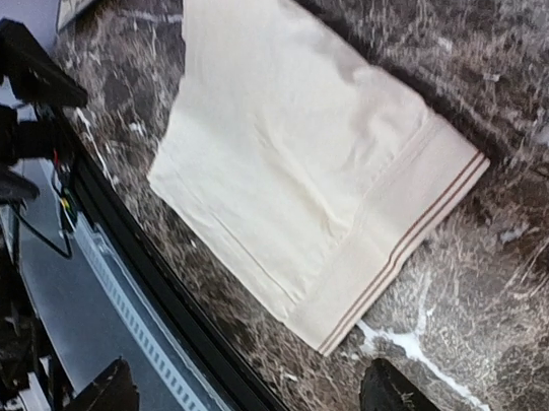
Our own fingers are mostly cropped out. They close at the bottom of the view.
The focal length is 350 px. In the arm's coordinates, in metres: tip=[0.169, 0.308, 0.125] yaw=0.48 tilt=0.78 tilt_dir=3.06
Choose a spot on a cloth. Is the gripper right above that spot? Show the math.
Cloth: at (302, 161)
Going straight down, the gripper lands at: (383, 301)
Gap right in the picture ≈ -0.046 m
Gap up in the picture ≈ 0.078 m
Picture right, in the arm's axes = (cos(yaw), sin(yaw)) = (cos(0.48), sin(0.48)) = (0.887, 0.462)
Picture up, in the arm's axes = (-sin(yaw), cos(yaw)) = (-0.462, 0.887)
Move = gap right × picture right + gap up × picture up = -0.046 × (0.887, 0.462) + 0.078 × (-0.462, 0.887) = (-0.077, 0.048) m
Goal = tip + move = (0.169, 0.308) + (-0.077, 0.048) = (0.092, 0.356) m
Length of the move = √((-0.077)² + 0.048²) = 0.091 m
Lined up (within 0.02 m)? 0.091 ≥ 0.02, so no
